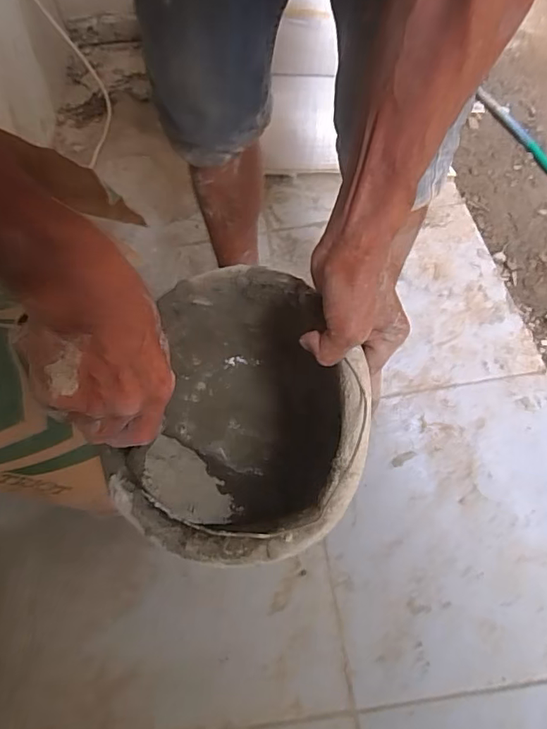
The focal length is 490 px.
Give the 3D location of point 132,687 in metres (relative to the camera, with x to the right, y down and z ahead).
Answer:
(-0.181, 0.413, 0.630)

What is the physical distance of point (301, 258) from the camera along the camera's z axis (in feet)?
3.186

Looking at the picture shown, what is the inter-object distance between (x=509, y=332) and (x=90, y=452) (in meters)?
0.697

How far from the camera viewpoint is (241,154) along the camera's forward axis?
60.7 centimetres

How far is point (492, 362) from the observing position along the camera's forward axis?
0.819m

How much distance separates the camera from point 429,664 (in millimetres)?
613

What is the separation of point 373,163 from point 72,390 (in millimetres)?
242

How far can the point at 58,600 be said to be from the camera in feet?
2.284

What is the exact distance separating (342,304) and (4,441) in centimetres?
39.7

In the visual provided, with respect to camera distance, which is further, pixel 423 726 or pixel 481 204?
pixel 481 204

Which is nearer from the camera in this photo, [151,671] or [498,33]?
[498,33]

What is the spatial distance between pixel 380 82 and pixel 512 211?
0.892m

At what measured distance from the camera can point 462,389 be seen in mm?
799

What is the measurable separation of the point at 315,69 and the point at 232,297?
688 mm

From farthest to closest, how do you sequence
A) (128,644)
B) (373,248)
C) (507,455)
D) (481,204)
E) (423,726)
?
(481,204)
(507,455)
(128,644)
(423,726)
(373,248)

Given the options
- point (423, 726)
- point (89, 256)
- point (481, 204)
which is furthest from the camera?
point (481, 204)

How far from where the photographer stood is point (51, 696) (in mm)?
631

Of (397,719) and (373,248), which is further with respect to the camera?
(397,719)

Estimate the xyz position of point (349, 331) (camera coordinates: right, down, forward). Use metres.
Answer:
(0.055, -0.024, 0.357)

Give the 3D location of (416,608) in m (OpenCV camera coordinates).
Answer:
(0.188, 0.320, 0.647)

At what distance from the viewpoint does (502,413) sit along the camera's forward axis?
2.535ft

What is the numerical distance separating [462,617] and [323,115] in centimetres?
90.2

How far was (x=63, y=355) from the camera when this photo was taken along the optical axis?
28.1 cm
